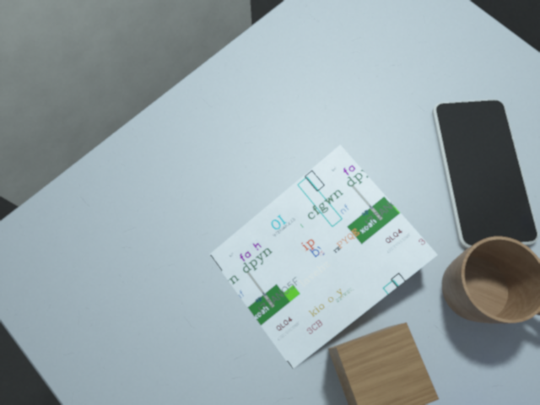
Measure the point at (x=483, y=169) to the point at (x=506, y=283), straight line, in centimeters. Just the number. 11.5
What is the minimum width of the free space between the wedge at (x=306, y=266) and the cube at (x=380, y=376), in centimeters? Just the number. 0.5
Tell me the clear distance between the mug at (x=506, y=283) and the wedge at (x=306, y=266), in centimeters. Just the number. 1.8
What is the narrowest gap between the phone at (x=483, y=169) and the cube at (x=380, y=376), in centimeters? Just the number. 10.7
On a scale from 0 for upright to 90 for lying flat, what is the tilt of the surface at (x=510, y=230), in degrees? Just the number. 90
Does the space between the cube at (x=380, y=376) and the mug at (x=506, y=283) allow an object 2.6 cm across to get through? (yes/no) yes
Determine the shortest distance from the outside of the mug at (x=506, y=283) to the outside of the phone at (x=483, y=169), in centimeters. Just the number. 0.6
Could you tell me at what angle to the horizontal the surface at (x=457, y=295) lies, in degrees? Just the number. 87
